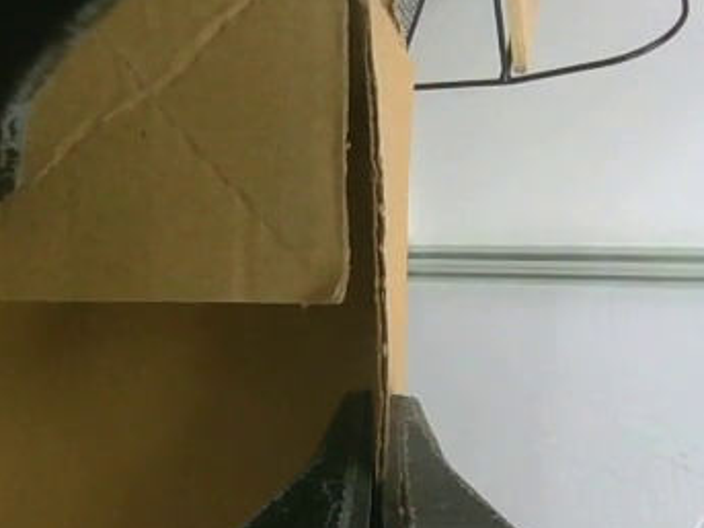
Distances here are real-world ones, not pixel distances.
I'm wondering how far point (339, 494) is from point (56, 483). Roughly is fine. Tell me briefly.
Answer:
approx 113 mm
Let me know the depth of the paper box seen at (44, 418). Roughly is fine. Tell me briefly.
Answer:
It's roughly 186 mm from the lens.
Point (220, 220) is how far from the camera? Roughly is fine. Tell me briefly.
Answer:
The depth is 106 mm.
How do point (81, 518) and point (183, 120) compare, which is closer to the camera? Tell me briefly.
Answer:
That would be point (183, 120).
Estimate how far from the lens point (479, 479) is. Roughly is fine. Tell me briefly.
Answer:
It's about 704 mm away.
